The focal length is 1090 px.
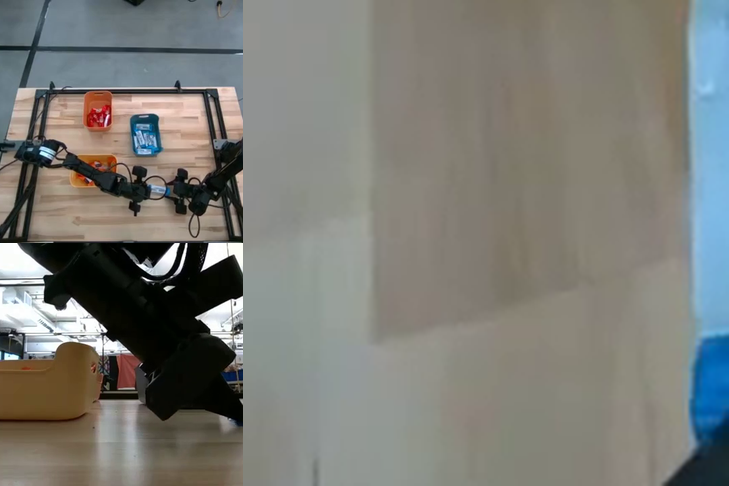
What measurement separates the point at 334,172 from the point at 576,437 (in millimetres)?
56

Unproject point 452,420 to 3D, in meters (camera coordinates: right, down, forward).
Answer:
(-0.003, 0.021, 0.136)

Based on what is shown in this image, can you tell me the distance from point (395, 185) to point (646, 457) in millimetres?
54

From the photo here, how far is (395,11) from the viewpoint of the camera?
0.17 m

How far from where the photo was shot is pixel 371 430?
142 millimetres

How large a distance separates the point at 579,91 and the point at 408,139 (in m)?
0.03

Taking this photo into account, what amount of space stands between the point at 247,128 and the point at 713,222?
8.2cm

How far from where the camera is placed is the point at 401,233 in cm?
15.0

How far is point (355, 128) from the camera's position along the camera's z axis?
161 millimetres

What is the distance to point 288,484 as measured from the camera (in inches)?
5.74

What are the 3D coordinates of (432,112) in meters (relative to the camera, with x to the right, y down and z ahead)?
(-0.007, -0.018, 0.155)

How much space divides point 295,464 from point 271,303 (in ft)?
0.08

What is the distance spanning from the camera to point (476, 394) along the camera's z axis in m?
0.14

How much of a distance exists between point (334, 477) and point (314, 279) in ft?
0.09

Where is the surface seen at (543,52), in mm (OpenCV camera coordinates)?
(8, -26, 148)

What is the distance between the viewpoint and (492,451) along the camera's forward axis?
0.431ft

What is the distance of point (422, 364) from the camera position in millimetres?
141

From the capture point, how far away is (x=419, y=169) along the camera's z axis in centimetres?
15.3
